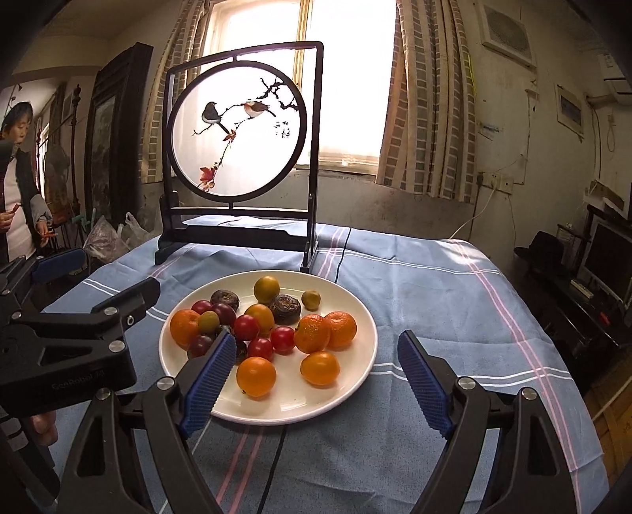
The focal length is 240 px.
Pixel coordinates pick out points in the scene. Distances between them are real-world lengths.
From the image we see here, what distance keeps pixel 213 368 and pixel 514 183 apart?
137.3cm

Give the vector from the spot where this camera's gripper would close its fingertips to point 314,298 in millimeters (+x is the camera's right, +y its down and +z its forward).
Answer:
(-6, 4, 206)

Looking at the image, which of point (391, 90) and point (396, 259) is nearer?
point (396, 259)

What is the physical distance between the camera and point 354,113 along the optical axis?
3.146 feet

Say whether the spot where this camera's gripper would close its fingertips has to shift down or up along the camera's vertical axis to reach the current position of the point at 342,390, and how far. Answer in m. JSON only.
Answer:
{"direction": "down", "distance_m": 0.078}

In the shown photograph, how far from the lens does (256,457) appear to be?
0.156 m

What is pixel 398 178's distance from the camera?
0.893 m

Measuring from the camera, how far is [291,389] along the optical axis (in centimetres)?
22.2

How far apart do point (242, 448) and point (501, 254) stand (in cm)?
133.1

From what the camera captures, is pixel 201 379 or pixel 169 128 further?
pixel 169 128

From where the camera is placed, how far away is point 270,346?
0.252 meters

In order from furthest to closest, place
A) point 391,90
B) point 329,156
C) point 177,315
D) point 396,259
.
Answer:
1. point 329,156
2. point 391,90
3. point 396,259
4. point 177,315

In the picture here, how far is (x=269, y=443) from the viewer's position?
0.171 m

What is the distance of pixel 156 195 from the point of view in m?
1.288

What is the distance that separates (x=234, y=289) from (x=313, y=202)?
0.688 ft

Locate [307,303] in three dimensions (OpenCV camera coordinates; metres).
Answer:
(-0.015, 0.048, 0.336)

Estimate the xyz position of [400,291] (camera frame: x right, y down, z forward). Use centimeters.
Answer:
(14.5, 4.0, 41.0)

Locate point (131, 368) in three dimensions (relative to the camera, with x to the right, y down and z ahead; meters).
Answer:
(-0.075, 0.040, 0.070)

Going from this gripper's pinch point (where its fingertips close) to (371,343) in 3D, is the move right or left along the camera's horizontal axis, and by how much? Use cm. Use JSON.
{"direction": "right", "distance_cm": 5.8}

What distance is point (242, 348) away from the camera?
243 mm

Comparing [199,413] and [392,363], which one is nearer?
[199,413]

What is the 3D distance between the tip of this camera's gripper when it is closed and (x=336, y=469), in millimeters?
129

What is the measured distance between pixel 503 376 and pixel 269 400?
28.5 cm

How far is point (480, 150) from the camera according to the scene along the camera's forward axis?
852mm

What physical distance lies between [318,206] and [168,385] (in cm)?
113.0

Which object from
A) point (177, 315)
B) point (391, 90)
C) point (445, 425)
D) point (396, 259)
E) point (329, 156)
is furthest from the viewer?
point (329, 156)

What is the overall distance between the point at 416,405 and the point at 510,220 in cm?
119.9
